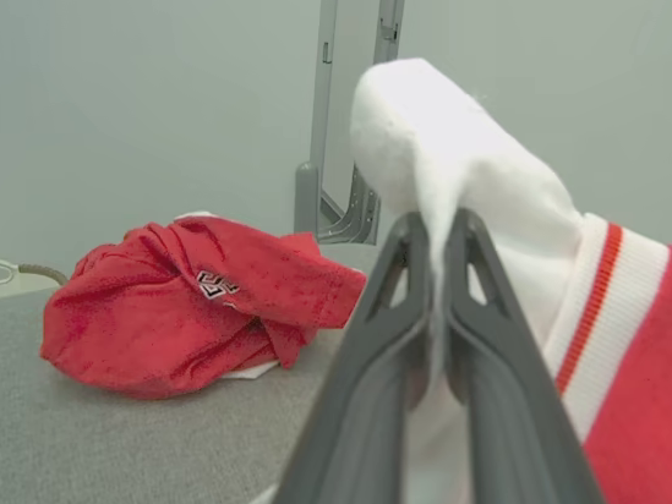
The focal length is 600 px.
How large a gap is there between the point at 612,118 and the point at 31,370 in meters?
0.556

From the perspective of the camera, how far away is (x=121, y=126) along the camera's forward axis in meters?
0.830

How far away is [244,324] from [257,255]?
0.052 metres

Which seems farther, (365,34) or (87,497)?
(365,34)

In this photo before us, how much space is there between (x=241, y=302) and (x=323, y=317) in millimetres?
47

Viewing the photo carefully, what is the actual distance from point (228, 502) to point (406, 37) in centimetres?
74.4

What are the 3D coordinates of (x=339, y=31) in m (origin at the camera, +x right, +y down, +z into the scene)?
(0.005, -0.352, 0.935)

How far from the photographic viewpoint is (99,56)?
77.2cm

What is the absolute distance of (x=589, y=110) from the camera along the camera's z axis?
621 mm

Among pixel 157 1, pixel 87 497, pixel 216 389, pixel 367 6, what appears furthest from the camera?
pixel 367 6

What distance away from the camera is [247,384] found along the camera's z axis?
0.382 meters

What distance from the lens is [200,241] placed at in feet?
1.189

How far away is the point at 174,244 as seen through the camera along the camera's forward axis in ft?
1.221

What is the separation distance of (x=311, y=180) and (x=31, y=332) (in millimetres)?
603

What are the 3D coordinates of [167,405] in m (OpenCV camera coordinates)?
(-0.094, 0.086, 0.368)

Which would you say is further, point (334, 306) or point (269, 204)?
point (269, 204)

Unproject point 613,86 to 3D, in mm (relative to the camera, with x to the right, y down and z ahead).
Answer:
(292, -173, 588)

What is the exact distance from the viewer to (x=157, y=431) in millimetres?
349

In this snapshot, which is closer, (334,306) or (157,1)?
(334,306)

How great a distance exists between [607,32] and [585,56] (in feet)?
0.123

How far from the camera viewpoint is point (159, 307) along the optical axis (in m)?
0.371

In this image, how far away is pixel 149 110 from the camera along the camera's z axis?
0.836 metres

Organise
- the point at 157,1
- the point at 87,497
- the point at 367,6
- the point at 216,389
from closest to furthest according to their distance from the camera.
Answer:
the point at 87,497 < the point at 216,389 < the point at 157,1 < the point at 367,6
